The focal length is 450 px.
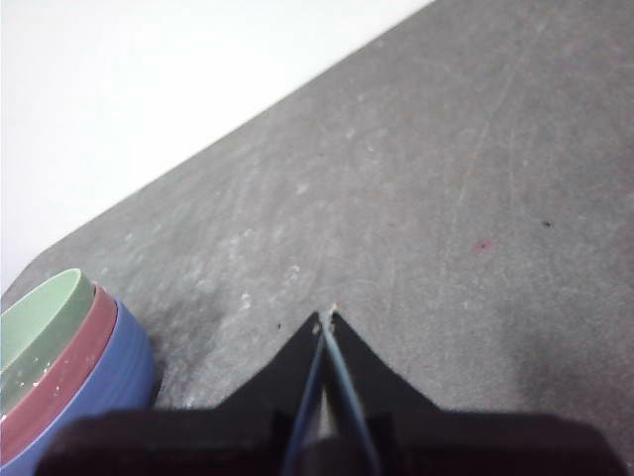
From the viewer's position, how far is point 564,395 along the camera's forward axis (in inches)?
7.59

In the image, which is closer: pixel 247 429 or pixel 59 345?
pixel 247 429

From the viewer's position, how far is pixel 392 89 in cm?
51.8

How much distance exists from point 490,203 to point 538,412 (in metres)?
0.144

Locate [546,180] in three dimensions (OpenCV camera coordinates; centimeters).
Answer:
(14.0, -3.5, 28.3)

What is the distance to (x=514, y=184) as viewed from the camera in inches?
11.70

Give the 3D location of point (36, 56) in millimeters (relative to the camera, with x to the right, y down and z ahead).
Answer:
(-468, -293, 724)

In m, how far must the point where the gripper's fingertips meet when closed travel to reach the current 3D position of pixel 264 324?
0.221

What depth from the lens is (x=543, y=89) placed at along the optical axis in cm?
35.2

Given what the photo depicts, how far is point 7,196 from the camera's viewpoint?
2.912 ft

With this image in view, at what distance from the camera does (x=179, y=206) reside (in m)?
0.662

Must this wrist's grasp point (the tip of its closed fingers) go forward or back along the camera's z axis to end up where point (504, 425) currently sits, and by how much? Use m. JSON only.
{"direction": "back", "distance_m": 0.078}

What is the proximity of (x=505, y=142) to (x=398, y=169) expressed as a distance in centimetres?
9.2

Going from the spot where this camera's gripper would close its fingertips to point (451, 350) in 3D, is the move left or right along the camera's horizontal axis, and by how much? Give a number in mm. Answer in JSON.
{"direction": "right", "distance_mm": 67}

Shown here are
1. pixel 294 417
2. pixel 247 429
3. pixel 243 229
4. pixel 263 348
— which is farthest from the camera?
pixel 243 229

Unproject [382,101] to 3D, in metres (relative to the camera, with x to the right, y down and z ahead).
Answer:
(0.066, -0.154, 0.510)

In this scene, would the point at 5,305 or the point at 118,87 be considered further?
the point at 5,305

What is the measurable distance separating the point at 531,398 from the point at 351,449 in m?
0.146

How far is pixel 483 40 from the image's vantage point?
18.65 inches

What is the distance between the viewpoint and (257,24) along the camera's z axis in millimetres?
693

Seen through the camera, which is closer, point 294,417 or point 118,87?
point 294,417

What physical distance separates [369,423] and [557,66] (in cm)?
38.1

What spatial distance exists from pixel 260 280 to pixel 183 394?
11.0 cm

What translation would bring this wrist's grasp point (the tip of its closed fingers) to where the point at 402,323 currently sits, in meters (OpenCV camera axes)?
(0.047, 0.027, 0.136)

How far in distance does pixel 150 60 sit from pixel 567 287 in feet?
2.349

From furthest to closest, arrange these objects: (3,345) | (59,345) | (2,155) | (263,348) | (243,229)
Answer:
(2,155), (243,229), (3,345), (263,348), (59,345)

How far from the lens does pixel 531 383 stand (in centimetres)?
20.4
